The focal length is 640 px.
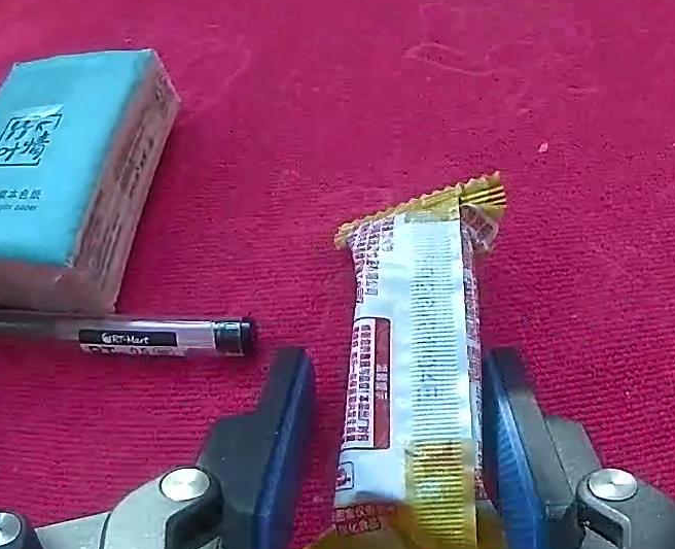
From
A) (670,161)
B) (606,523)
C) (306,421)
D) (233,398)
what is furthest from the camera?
(670,161)

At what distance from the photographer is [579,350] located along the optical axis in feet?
0.425

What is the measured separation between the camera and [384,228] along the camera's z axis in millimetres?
128

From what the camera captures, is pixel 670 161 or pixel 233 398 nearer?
pixel 233 398

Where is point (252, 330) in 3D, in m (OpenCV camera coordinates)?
(-0.018, 0.012, 0.136)

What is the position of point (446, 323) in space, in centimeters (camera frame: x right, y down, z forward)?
(1.9, 0.9, 11.2)

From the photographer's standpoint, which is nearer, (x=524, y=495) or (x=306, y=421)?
(x=524, y=495)

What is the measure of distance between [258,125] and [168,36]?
0.213 ft

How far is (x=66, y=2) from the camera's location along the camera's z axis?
23.8cm

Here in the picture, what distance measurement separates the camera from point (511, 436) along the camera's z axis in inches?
3.66

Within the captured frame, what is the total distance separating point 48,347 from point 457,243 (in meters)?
0.101

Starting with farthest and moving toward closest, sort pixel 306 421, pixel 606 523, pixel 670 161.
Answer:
pixel 670 161
pixel 306 421
pixel 606 523

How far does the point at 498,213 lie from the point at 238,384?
6.8 centimetres

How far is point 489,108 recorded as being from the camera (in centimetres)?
17.3

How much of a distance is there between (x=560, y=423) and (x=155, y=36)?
19.1cm

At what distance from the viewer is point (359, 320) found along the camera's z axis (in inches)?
4.58

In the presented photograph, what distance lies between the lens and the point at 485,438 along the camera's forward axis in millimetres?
102

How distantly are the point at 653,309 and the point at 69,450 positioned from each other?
0.445ft

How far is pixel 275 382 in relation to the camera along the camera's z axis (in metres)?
0.108

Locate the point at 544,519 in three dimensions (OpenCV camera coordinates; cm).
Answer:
(2.6, 3.3, 7.6)

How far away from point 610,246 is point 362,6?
0.405ft

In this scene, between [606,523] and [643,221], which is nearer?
[606,523]

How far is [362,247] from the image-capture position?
128 millimetres
